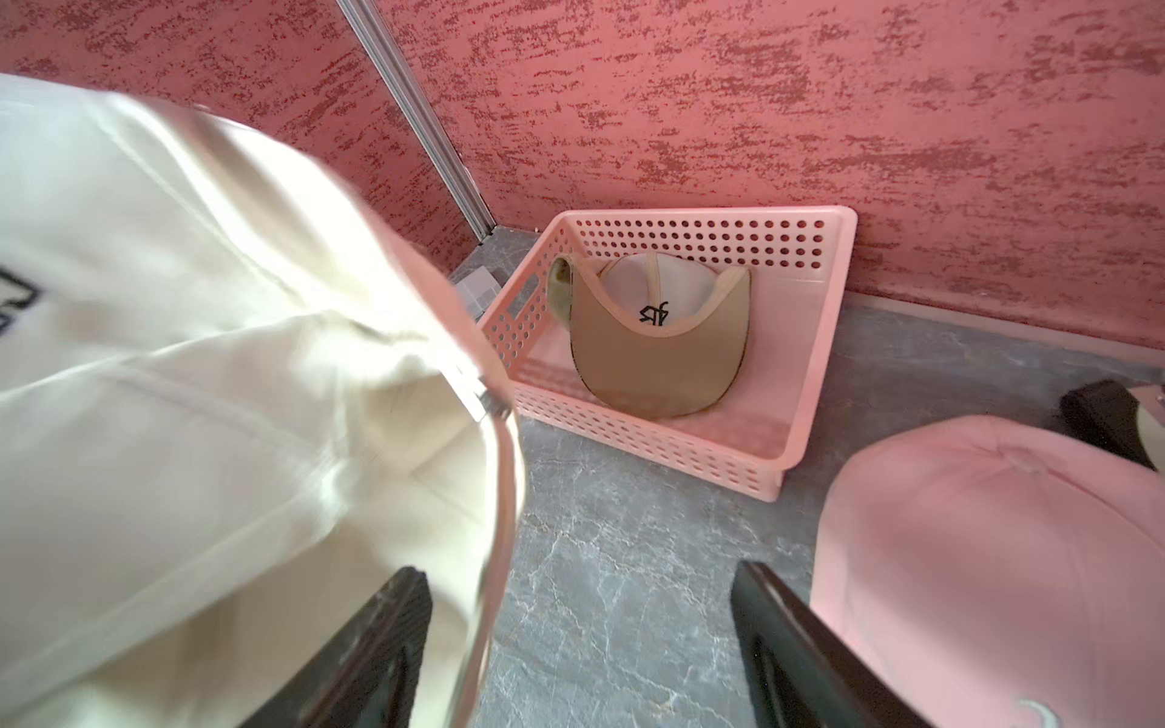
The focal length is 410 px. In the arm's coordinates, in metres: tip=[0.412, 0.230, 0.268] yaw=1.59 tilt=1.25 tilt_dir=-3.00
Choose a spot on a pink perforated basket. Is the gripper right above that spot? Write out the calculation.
Pink perforated basket: pixel (766, 428)
Going straight down, the gripper lands at: (713, 712)
Gap right in the image ≈ 0.087 m
Gap up in the image ≈ 0.177 m
Image right, in the arm's axes = (cos(yaw), sin(yaw)) = (cos(1.59), sin(1.59)) = (-0.019, 1.000)
Image up, in the arm's axes = (-sin(yaw), cos(yaw)) = (-1.000, -0.019)
Move = gap right · image right + gap up · image up = 0.087 · (-0.019, 1.000) + 0.177 · (-1.000, -0.019) = (-0.179, 0.084) m
Target = tip + move = (0.412, 0.230) + (-0.179, 0.084) = (0.233, 0.314) m
Distance to move = √((-0.179)² + 0.084²) = 0.198 m
Lined up (within 0.02 m)? 0.198 ≥ 0.02, so no
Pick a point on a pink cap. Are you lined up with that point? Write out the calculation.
Pink cap: pixel (989, 569)
Going straight down, the gripper lands at: (713, 712)
Gap right in the image ≈ 0.143 m
Gap up in the image ≈ 0.034 m
Image right, in the arm's axes = (cos(yaw), sin(yaw)) = (cos(1.59), sin(1.59)) = (-0.019, 1.000)
Image up, in the arm's axes = (-sin(yaw), cos(yaw)) = (-1.000, -0.019)
Move = gap right · image right + gap up · image up = 0.143 · (-0.019, 1.000) + 0.034 · (-1.000, -0.019) = (-0.037, 0.142) m
Target = tip + move = (0.412, 0.230) + (-0.037, 0.142) = (0.375, 0.372) m
Distance to move = √((-0.037)² + 0.142²) = 0.147 m
Lined up (within 0.02 m)? 0.147 ≥ 0.02, so no
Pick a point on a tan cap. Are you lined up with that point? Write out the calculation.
Tan cap: pixel (657, 360)
Going straight down, the gripper lands at: (713, 712)
Gap right in the image ≈ 0.008 m (measured in the arm's xy plane; from this camera angle, the point appears left of the landing spot)
Gap up in the image ≈ 0.253 m
Image right, in the arm's axes = (cos(yaw), sin(yaw)) = (cos(1.59), sin(1.59)) = (-0.019, 1.000)
Image up, in the arm's axes = (-sin(yaw), cos(yaw)) = (-1.000, -0.019)
Move = gap right · image right + gap up · image up = 0.008 · (-0.019, 1.000) + 0.253 · (-1.000, -0.019) = (-0.253, 0.003) m
Target = tip + move = (0.412, 0.230) + (-0.253, 0.003) = (0.159, 0.233) m
Distance to move = √((-0.253)² + 0.003²) = 0.253 m
Lined up (within 0.02 m)? 0.253 ≥ 0.02, so no
